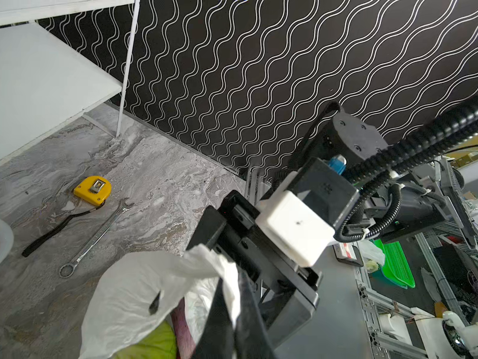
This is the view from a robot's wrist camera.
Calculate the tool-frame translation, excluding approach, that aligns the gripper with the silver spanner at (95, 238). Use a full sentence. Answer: To center the silver spanner at (95, 238) on the tool axis, the gripper moves 0.279 metres to the left and 0.212 metres down.
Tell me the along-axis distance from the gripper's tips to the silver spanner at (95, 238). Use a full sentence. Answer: To be level with the silver spanner at (95, 238), the gripper must still advance 0.245 metres.
